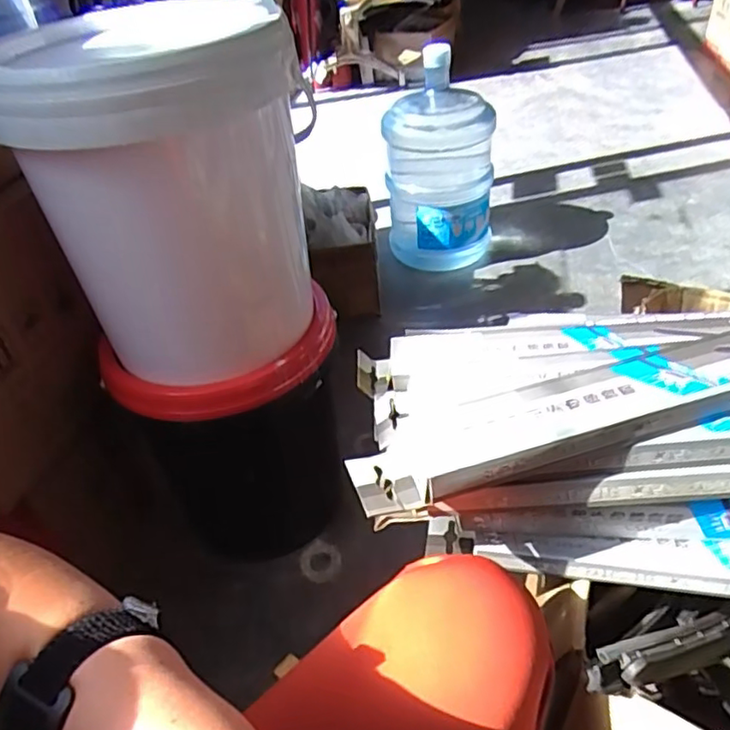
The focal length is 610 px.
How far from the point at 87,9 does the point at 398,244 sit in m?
0.902

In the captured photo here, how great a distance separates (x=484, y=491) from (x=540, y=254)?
4.101 ft

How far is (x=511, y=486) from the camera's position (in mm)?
409

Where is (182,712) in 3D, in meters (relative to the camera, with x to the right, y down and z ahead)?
(-0.069, 0.130, 0.230)

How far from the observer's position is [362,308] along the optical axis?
1342 millimetres

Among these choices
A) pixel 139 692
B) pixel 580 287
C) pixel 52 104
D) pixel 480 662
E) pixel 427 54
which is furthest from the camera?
pixel 580 287

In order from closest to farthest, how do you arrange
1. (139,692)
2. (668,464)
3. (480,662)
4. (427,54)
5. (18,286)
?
(139,692) → (480,662) → (668,464) → (18,286) → (427,54)

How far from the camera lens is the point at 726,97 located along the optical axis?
92.34 inches

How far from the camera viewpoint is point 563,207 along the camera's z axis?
1.753 metres

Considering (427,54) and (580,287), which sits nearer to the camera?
(427,54)

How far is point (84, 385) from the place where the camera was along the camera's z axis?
0.761 meters

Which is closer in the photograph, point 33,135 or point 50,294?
point 33,135

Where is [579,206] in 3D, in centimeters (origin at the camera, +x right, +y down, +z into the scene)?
(60.7, -44.7, 173.4)

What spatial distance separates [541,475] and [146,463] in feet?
1.929

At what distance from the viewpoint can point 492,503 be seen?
16.18 inches

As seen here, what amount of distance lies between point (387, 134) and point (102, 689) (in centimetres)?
132.1

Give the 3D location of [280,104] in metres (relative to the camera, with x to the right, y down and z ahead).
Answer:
(-0.084, -0.259, 0.611)

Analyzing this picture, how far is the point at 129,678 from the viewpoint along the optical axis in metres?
0.239

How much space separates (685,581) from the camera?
1.439ft

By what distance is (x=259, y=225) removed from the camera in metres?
0.838

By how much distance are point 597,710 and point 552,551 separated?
0.346ft

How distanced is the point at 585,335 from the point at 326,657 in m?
0.343

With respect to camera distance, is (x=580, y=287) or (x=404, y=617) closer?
(x=404, y=617)
